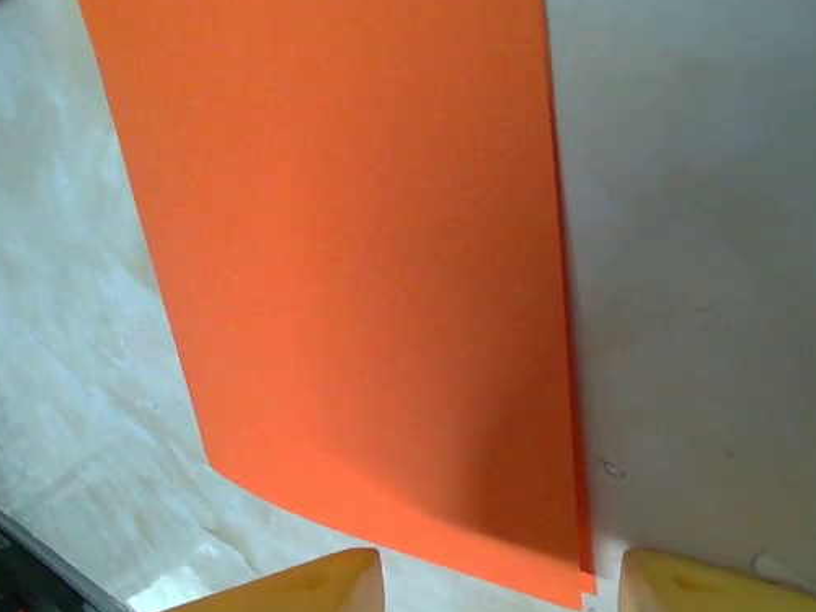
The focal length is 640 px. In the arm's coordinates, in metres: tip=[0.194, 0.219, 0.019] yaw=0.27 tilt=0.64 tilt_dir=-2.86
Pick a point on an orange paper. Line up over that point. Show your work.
Orange paper: at (330, 103)
Spot straight below the gripper: (538, 543)
Error right in the image ≈ -0.037 m
Error up in the image ≈ 0.063 m
Image right, in the arm's axes = (cos(yaw), sin(yaw)) = (cos(0.27), sin(0.27)) = (0.964, 0.267)
Image up, in the arm's axes = (-sin(yaw), cos(yaw)) = (-0.267, 0.964)
Move = error right × image right + error up × image up = -0.037 × (0.964, 0.267) + 0.063 × (-0.267, 0.964) = (-0.052, 0.051) m
Goal = tip + move = (0.194, 0.219) + (-0.052, 0.051) = (0.142, 0.270) m
Distance to move = √((-0.052)² + 0.051²) = 0.073 m
Lined up before moving (within 0.02 m)? 0.073 ≥ 0.02, so no
